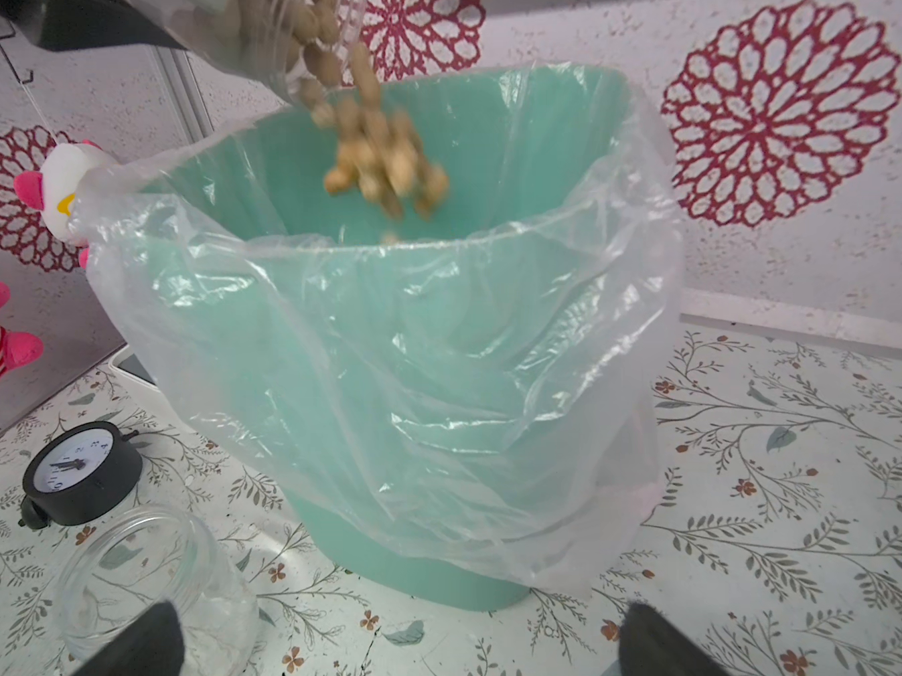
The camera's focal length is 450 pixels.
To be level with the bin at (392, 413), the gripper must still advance 7.2 cm.
